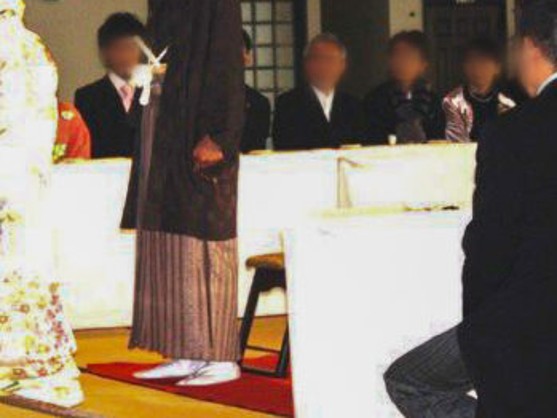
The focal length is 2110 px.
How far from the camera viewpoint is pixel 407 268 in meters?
4.26

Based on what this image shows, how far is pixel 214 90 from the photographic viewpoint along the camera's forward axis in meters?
5.89

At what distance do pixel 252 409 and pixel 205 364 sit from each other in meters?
0.48

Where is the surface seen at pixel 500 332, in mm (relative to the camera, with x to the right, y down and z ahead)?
(374, 208, 3600)

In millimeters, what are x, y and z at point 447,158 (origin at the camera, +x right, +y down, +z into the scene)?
(593, -177, 7455)

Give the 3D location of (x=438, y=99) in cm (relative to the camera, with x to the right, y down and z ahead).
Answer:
(69, -47, 912)

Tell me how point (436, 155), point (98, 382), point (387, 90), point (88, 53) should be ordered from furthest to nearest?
point (88, 53) → point (387, 90) → point (436, 155) → point (98, 382)

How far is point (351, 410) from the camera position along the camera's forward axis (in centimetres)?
433

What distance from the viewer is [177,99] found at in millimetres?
5932

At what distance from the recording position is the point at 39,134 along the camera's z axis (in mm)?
5490

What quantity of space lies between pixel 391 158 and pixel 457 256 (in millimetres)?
3262

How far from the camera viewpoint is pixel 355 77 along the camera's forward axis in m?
13.2

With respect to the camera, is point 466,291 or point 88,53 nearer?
point 466,291

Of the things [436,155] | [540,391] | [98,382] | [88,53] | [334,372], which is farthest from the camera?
[88,53]

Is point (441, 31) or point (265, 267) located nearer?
point (265, 267)

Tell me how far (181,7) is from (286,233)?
1782 mm

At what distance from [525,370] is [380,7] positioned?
32.9ft

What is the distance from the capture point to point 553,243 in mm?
3559

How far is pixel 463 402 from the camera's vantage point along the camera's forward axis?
3.93 m

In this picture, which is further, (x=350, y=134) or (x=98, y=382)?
(x=350, y=134)

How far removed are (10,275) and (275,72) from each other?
898cm

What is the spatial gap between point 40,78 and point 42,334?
0.66 metres

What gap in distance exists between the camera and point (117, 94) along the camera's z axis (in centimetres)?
826
